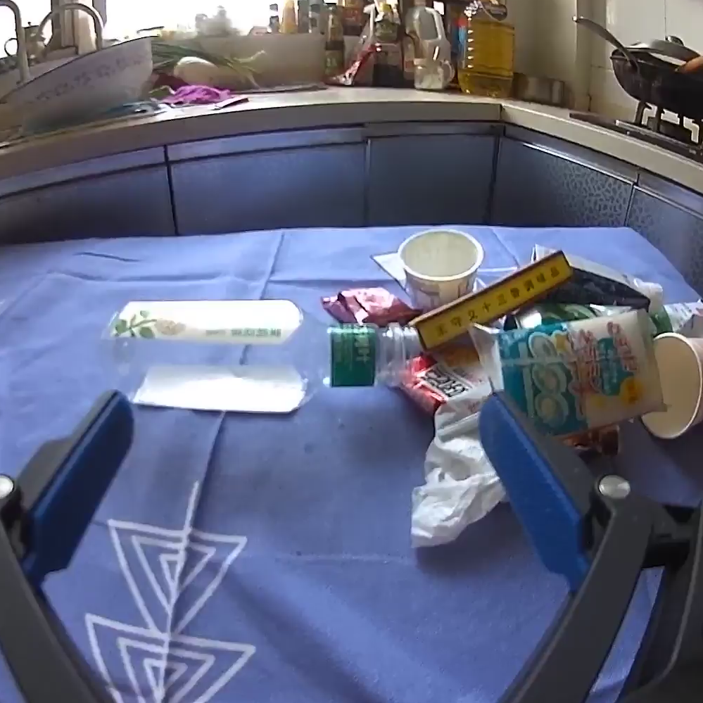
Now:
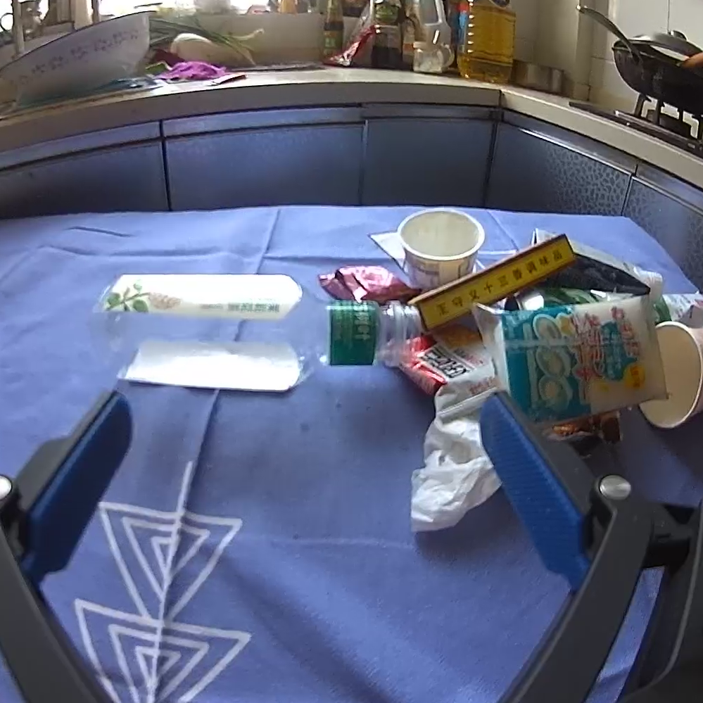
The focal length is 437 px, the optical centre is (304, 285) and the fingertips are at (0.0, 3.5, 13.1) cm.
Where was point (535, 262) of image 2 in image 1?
[533, 279]
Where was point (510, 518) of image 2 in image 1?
[508, 529]
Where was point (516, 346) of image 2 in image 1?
[511, 365]
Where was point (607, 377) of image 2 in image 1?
[603, 392]
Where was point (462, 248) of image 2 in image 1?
[461, 267]
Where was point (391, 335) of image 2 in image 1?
[391, 356]
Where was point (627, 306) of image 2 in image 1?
[623, 321]
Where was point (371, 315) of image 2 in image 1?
[371, 338]
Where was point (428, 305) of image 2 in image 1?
[427, 326]
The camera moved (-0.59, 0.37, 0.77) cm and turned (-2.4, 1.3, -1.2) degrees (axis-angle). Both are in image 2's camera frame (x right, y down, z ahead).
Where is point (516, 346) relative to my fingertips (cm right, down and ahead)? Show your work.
In image 1: (511, 365)
Lens distortion: noticeable, but triangulation still works here
Without the rotation = (511, 365) rotated by (2.4, -1.3, 1.2) degrees = (496, 350)
Shift in x = 496 - 516 = -20 px
Pixels from centre = 496 - 304 = 192 px
Depth = (focal length * move right - pixels from centre * move ahead) / shift = (437 * (-0.59) - 192 * 0.77) / (-20) = (-257.83 - 147.84) / (-20) = -405.67 / (-20) = 20.3 cm
Right of the camera: about 10.8 cm
Down from the camera: about 3.1 cm
From the fingertips = (right, down, depth) - fingertips = (10.8, 3.1, 20.3) - (0.0, 3.5, 13.1) = (10.8, -0.4, 7.2) cm
Would the fingertips close on that exact spot? no
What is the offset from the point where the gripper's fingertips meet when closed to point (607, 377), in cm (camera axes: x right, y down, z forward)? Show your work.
In image 1: (603, 392)
Lens distortion: too large to triangulate
Depth by eye: about 18.4 cm
Right of the camera: about 15.9 cm
Down from the camera: about 4.8 cm
From the fingertips = (right, down, depth) - fingertips = (15.9, 4.8, 18.4) - (0.0, 3.5, 13.1) = (15.9, 1.3, 5.3) cm
Would the fingertips close on that exact spot? no
